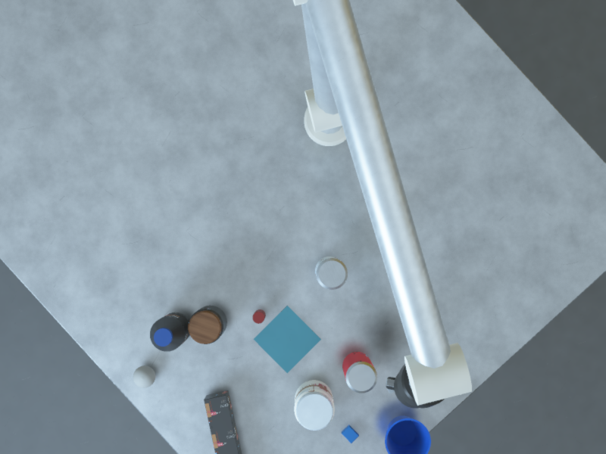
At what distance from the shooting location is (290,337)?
62.96 inches

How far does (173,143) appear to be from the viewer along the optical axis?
1606 mm

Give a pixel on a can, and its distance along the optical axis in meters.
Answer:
(331,272), 1.469 meters

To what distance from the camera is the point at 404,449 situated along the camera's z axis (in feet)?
5.167

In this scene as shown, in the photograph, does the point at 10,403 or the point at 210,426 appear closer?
the point at 210,426

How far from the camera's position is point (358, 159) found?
1.109 metres

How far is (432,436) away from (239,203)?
975 millimetres

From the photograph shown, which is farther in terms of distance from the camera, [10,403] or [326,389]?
[10,403]

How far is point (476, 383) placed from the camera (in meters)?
1.601

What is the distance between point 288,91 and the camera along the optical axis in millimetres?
1607

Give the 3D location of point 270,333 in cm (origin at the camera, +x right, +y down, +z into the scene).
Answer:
(-5.9, 19.4, 159.9)

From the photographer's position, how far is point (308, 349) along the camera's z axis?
159.9 centimetres

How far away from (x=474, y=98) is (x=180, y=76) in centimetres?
53.9

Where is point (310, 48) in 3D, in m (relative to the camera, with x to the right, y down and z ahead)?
(0.010, -0.246, 1.213)

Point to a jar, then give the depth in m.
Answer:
(207,324), 1.503 m

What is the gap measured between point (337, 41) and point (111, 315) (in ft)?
2.524

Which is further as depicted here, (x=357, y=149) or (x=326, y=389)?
(x=326, y=389)

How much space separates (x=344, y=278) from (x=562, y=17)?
117.4cm

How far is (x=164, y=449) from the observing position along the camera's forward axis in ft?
7.376
